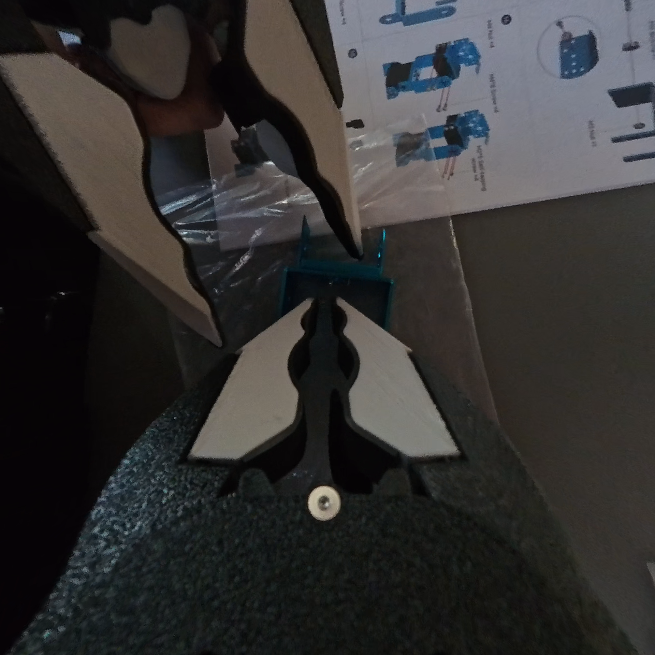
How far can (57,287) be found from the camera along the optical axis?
15.7cm

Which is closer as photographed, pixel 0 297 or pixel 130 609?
pixel 130 609

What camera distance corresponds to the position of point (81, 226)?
0.082 meters

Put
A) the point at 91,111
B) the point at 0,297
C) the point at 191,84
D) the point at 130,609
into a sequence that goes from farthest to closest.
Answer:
the point at 0,297 → the point at 191,84 → the point at 91,111 → the point at 130,609

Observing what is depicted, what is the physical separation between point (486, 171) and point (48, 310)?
0.846 feet

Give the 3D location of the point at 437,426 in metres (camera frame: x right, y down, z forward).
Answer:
(0.028, 0.025, 0.070)

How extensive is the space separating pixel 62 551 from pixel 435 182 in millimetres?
326

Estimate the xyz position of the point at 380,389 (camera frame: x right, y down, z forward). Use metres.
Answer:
(0.016, 0.018, 0.081)

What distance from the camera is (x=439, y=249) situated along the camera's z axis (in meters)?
0.158

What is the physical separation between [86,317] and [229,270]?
0.313ft

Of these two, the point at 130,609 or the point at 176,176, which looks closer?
the point at 130,609

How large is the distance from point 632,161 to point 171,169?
26.1 centimetres

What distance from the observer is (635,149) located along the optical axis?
0.487 ft

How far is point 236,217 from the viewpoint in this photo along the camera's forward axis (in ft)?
0.543

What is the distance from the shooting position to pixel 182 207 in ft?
0.550

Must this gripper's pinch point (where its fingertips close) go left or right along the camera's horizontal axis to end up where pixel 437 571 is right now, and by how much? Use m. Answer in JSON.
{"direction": "right", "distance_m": 0.018}

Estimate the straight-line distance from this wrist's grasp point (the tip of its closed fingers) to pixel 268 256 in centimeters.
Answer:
4.6

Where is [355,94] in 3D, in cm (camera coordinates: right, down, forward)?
(1.6, -13.5, 16.0)

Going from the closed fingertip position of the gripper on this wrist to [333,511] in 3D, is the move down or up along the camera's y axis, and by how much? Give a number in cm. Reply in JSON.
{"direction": "down", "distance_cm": 4.9}

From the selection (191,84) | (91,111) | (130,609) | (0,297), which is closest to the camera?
(130,609)

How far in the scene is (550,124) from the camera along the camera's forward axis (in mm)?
152

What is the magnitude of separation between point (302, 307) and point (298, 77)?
83 millimetres

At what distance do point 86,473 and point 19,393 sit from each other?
0.065 metres

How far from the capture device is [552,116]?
0.497 ft

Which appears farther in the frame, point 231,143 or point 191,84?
point 231,143

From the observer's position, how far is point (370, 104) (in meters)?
0.159

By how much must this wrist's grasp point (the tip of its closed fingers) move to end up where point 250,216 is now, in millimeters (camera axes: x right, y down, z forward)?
(-46, -52, 13)
